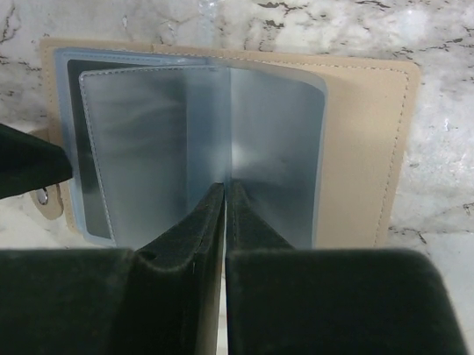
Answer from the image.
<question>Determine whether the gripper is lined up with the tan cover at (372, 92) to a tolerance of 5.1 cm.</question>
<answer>No.</answer>
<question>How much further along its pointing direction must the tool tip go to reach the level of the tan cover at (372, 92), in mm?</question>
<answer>13 mm more.</answer>
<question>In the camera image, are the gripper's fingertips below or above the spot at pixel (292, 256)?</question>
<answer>The gripper's fingertips appear above the spot at pixel (292, 256) in the camera image.</answer>
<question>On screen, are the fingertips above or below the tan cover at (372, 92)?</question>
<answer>In the image, the fingertips are below the tan cover at (372, 92).</answer>
